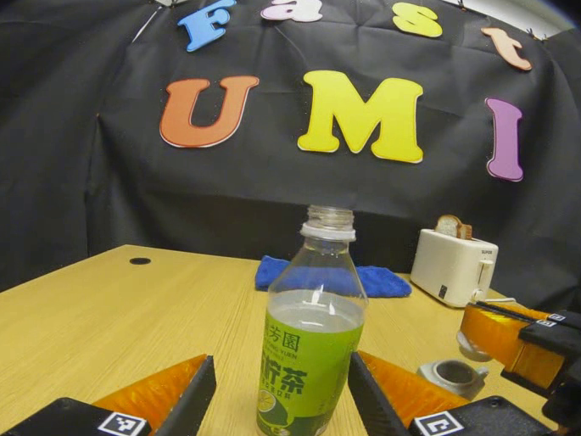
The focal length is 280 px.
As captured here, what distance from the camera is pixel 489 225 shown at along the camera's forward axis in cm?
64.0

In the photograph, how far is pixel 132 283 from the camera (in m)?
0.417

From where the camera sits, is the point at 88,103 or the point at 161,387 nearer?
the point at 161,387

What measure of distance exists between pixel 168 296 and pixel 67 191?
1.934ft

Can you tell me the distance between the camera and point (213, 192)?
2.247ft

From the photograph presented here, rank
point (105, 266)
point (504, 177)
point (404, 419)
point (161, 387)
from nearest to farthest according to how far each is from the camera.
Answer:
point (404, 419), point (161, 387), point (105, 266), point (504, 177)

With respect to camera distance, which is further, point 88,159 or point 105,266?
point 88,159

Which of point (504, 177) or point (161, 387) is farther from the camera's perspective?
point (504, 177)

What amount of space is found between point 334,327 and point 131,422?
10.4 centimetres

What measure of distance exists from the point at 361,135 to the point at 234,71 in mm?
445

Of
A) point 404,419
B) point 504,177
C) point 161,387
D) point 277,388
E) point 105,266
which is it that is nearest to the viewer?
point 404,419

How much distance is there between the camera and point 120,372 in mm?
181

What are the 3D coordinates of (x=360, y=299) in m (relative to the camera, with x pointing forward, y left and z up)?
(0.134, -0.038, -0.048)

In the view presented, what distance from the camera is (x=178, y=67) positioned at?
72.9 centimetres

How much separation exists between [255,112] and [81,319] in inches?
26.34

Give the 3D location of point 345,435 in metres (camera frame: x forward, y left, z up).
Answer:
(0.144, -0.047, -0.192)

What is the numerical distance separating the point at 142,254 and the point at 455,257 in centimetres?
72.6

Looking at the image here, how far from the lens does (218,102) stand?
708 mm

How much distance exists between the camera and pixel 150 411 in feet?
0.229

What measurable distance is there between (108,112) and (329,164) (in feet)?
2.515

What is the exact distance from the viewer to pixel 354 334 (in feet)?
0.419

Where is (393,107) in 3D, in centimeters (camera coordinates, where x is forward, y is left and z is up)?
(63.8, -27.6, 34.5)

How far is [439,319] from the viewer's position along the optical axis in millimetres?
387
